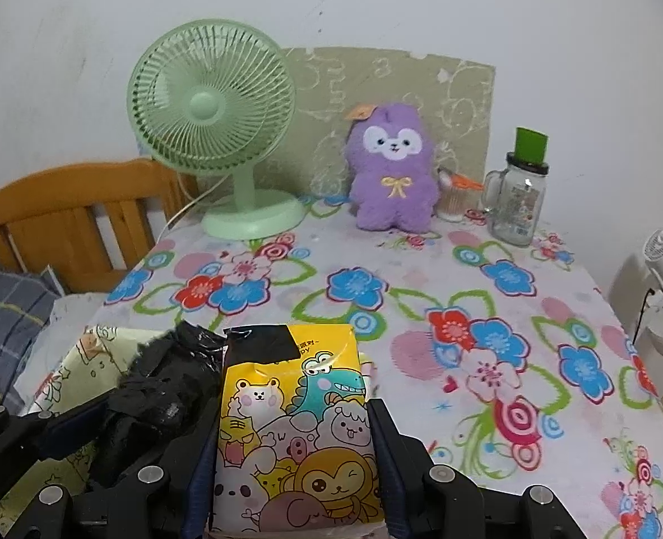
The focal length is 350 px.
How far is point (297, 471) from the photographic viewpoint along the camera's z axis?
83 mm

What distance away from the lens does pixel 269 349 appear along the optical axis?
0.371 feet

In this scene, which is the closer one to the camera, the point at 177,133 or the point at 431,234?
the point at 177,133

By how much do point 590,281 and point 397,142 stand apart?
376 millimetres

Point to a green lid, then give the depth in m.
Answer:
(531, 146), 0.433 m

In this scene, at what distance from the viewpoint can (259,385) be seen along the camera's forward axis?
4.06 inches

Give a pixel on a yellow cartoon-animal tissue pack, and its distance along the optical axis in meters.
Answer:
[298,441], 0.089 meters

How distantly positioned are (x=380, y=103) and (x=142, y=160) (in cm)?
46.6

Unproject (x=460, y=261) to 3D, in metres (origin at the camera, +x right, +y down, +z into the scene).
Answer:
(0.180, -0.015, 0.459)

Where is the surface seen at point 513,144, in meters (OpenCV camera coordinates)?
(0.342, -0.243, 0.557)

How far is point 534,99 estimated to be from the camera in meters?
0.501

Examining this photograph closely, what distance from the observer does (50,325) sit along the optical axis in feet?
1.875

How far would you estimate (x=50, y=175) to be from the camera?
1.980 feet

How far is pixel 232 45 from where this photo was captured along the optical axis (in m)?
0.332

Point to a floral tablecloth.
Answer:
(494, 340)

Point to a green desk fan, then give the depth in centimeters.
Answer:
[219, 116], 36.8 centimeters

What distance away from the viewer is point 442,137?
0.574m

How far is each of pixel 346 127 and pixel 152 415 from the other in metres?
0.572

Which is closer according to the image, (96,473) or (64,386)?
(96,473)

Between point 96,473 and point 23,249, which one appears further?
point 23,249

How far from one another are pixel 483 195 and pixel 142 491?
0.630 m

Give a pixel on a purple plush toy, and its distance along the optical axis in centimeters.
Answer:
(390, 172), 49.7 centimeters
